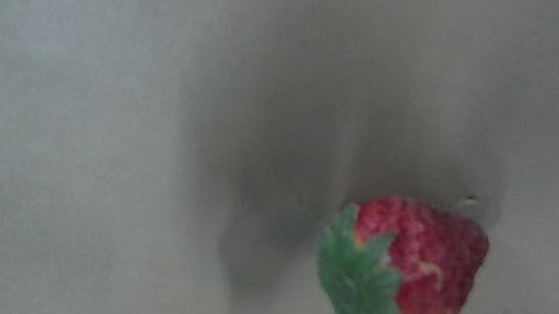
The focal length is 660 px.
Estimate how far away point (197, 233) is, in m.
0.15
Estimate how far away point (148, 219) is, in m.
0.15
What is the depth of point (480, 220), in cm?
15.4
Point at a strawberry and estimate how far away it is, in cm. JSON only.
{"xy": [400, 260], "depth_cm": 12.8}
